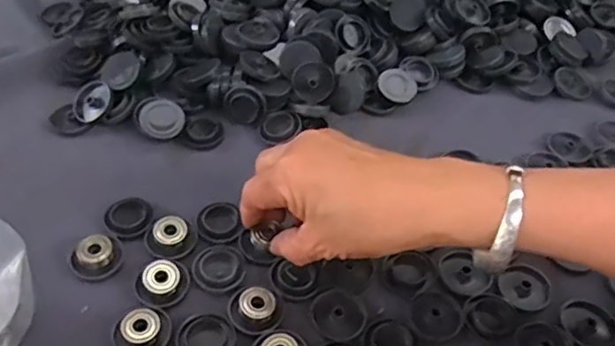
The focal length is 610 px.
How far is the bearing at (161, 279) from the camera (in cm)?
37.7
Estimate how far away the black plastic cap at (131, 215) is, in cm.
41.4
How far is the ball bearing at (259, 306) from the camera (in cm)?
36.9
